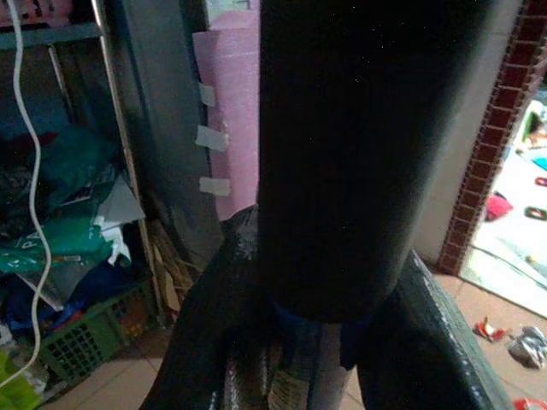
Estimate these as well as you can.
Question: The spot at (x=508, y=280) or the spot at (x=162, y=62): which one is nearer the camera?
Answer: the spot at (x=162, y=62)

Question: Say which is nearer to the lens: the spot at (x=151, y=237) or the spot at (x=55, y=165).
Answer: the spot at (x=55, y=165)

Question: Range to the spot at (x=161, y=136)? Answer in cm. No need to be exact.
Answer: about 71 centimetres

